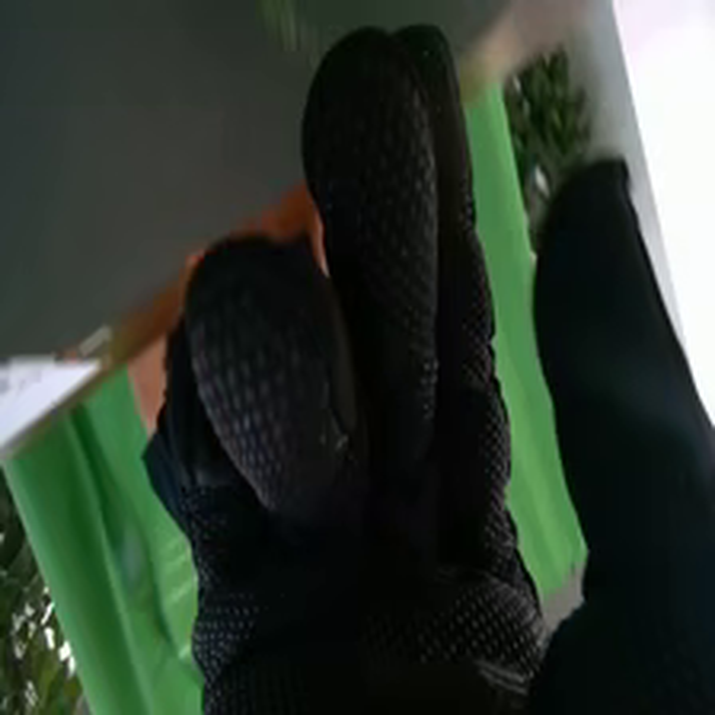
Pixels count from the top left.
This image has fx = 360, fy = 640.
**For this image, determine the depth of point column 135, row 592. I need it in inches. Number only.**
51.7

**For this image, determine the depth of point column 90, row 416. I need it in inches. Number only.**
51.9

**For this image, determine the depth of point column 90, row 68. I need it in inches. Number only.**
5.2

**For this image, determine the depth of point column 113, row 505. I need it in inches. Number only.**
51.9

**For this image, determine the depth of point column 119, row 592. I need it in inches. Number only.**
51.2

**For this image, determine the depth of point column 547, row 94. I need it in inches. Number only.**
93.9

